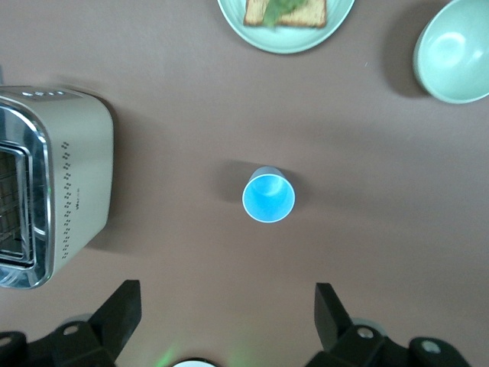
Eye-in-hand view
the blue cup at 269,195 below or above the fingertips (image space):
above
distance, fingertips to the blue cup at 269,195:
36 cm
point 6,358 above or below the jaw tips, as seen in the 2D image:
below
